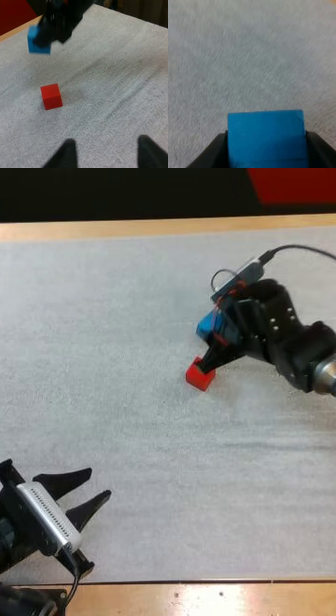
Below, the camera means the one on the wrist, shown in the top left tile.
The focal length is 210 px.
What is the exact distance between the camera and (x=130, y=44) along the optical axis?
2.109 ft

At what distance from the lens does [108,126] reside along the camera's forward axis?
1.444 ft

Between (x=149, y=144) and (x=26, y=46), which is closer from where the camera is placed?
(x=149, y=144)

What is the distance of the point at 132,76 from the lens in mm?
540

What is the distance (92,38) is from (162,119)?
349 millimetres

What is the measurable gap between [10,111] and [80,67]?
0.679ft

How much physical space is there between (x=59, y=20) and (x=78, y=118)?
21.3cm

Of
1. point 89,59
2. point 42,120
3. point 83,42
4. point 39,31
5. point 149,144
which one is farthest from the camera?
point 83,42

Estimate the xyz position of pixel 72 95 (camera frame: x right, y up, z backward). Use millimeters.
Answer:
(-28, -26, -512)

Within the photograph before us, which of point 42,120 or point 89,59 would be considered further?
point 89,59

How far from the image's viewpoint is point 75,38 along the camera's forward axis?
0.686 m

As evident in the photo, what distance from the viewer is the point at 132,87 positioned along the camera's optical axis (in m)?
0.514

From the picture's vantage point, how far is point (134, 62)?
58.0 centimetres

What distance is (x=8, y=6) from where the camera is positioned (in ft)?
3.378

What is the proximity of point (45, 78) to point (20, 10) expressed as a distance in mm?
658

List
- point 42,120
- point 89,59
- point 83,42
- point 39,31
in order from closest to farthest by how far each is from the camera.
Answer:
point 39,31, point 42,120, point 89,59, point 83,42

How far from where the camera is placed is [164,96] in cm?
48.4

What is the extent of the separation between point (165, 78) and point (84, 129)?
245 mm

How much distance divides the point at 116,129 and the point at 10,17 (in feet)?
2.825

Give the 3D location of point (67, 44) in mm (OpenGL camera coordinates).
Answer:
(-50, 123, -666)

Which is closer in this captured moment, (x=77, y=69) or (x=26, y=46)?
(x=77, y=69)

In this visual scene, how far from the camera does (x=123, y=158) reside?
0.388m

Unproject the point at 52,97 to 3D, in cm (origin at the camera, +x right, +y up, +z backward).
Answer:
(-6.8, -2.9, -46.3)
